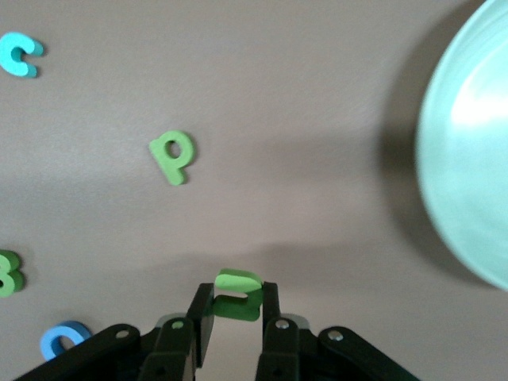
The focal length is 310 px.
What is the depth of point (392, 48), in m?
0.190
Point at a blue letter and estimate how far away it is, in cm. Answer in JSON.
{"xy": [64, 337], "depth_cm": 22.0}
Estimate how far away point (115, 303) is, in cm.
21.6
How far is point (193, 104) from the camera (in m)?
0.196
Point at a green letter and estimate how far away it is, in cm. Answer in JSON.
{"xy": [239, 306], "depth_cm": 15.3}
